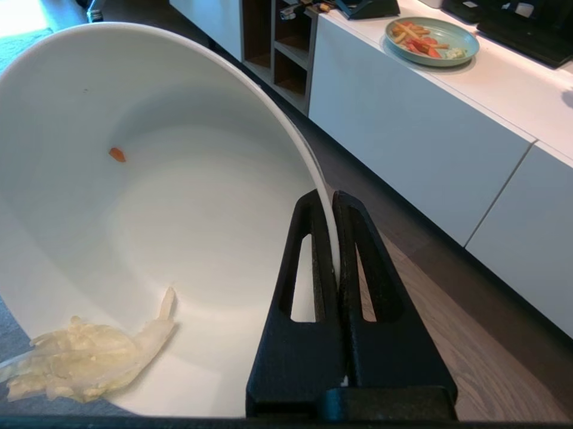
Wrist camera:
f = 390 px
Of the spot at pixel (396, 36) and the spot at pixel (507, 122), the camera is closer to the spot at pixel (507, 122).
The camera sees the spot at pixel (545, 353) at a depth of thirty-two inches.
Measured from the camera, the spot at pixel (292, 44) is forty-four inches away.
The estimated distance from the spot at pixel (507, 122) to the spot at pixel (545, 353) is twenty-one inches.
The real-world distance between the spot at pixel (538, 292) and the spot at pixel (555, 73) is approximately eighteen inches.
